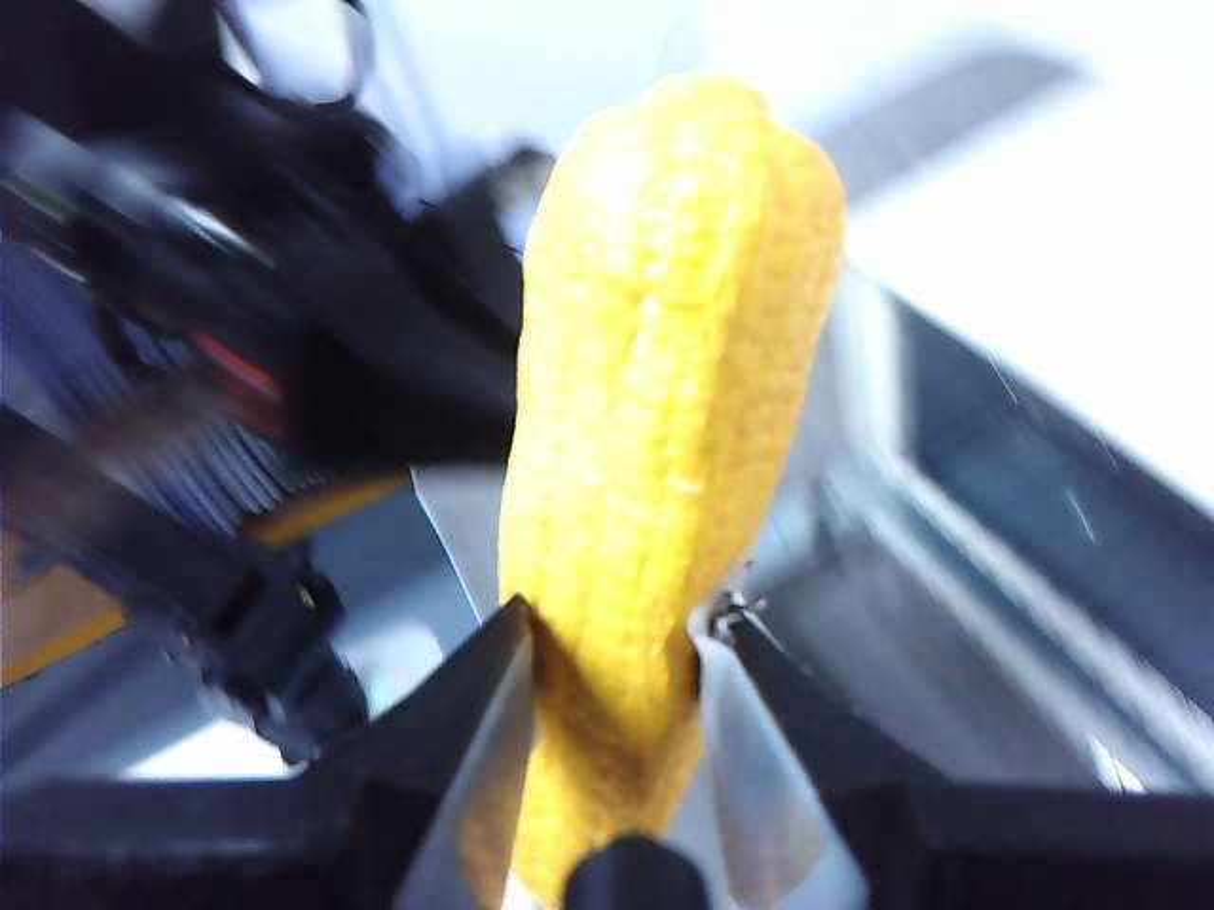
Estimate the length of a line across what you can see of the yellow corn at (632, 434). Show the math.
Real span ≈ 12.2 cm
Edge pixels: (512, 867), (732, 80)
Span in pixels = sqrt((732 - 512)^2 + (867 - 80)^2) = 817 px
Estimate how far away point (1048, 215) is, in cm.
42.8
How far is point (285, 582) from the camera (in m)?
0.456
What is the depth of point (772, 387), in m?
0.107
